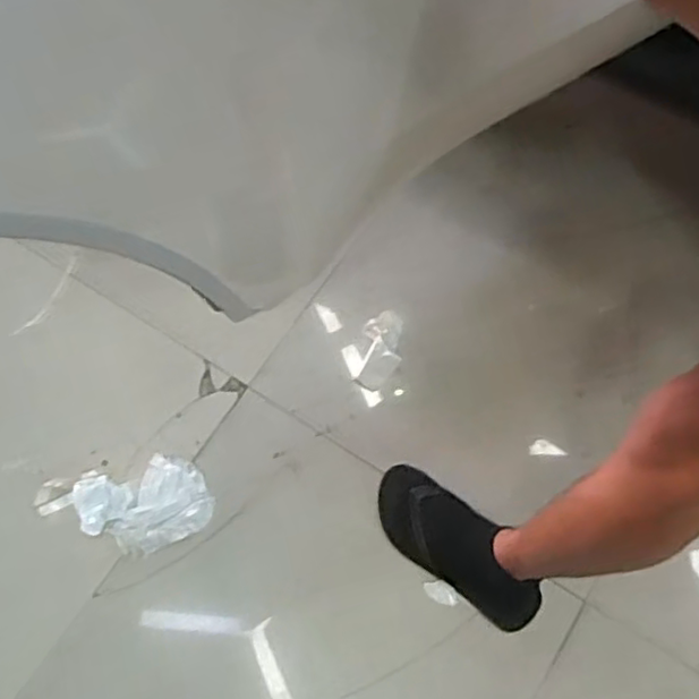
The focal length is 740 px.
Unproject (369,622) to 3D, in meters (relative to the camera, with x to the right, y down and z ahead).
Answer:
(0.030, 0.401, 1.089)

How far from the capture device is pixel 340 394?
1.21 metres

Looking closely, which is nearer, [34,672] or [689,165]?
[34,672]

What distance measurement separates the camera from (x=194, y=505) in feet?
3.74

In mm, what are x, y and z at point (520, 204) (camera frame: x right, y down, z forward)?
(308, -261, 1340)

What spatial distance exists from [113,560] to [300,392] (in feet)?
1.27

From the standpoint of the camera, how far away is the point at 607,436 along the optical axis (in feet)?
3.84

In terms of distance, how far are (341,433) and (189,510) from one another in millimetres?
264

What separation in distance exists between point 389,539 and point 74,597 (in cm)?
48.1

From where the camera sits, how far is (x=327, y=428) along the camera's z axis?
3.919 feet

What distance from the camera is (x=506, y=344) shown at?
49.11 inches

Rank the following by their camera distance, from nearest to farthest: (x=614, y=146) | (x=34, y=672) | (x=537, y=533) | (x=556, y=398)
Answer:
1. (x=537, y=533)
2. (x=34, y=672)
3. (x=556, y=398)
4. (x=614, y=146)

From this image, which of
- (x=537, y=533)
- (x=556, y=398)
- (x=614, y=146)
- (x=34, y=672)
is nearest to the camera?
(x=537, y=533)

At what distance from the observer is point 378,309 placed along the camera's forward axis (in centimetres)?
124.6

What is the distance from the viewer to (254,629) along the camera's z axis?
1104 millimetres

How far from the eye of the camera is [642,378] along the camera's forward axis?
1.21 m

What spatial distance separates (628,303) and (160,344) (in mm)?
810

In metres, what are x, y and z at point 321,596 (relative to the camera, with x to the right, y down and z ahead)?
(-0.043, 0.374, 1.121)

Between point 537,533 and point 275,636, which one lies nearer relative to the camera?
point 537,533

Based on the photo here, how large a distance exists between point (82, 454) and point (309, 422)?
14.93 inches

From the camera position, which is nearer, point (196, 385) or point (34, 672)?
point (34, 672)

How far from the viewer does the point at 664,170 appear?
131.7cm

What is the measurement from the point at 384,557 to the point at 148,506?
14.58 inches
